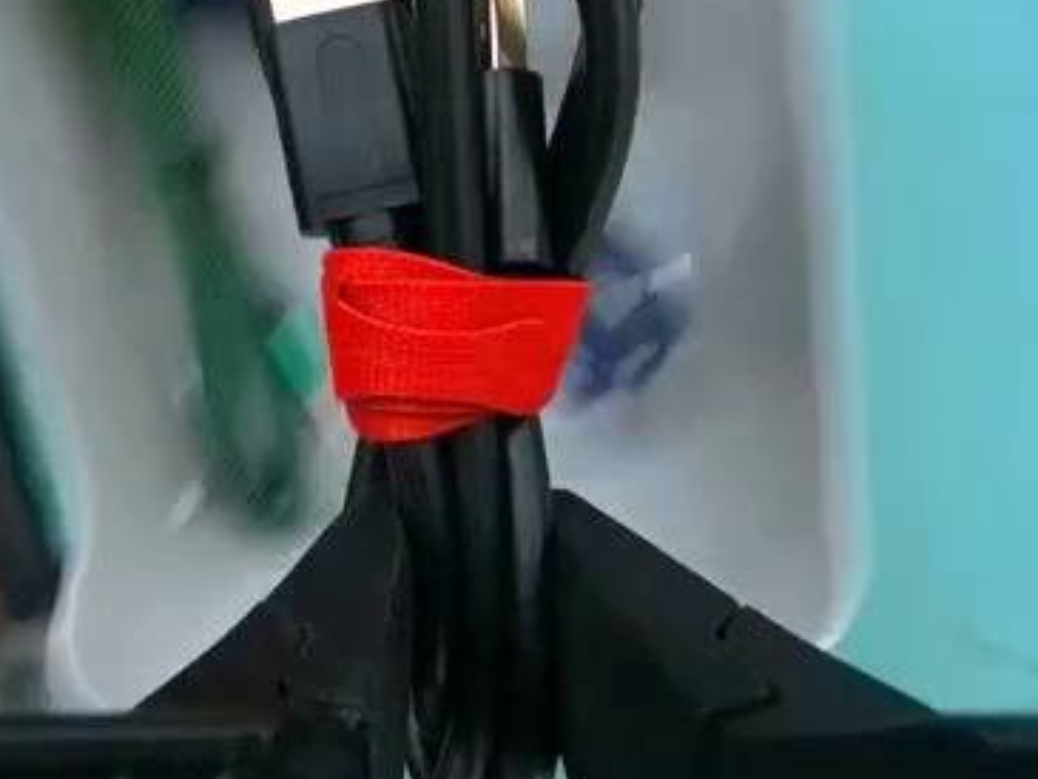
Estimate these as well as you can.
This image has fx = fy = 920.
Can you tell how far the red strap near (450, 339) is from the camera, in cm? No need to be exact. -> 9 cm.
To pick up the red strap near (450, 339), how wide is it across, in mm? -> 16 mm.
